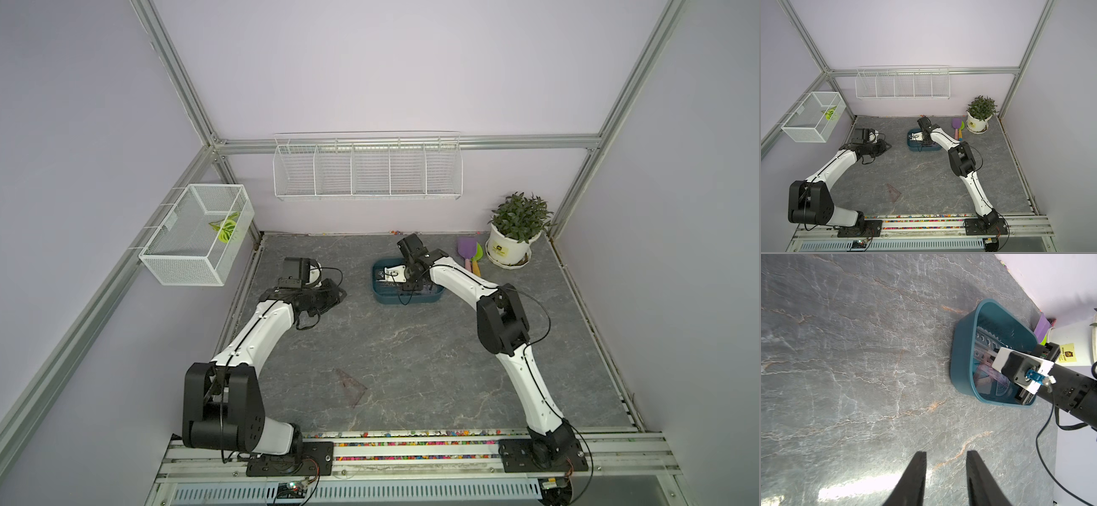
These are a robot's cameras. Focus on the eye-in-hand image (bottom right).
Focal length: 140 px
What depth does the camera see the box seen at <960, 358> at? Say it as you would aloud. -> nine inches
Along the viewing direction, how far away is point <928, 417>? Say it as you would aloud. -> nine inches
What's the depth to point <864, 451>? Say it as you would aloud. -> eight inches
Is point <973, 319> at less than 5 inches from the camera? -> nope
How far is point <798, 335> from where the picture was taken? Say it as you would aloud. -> six inches
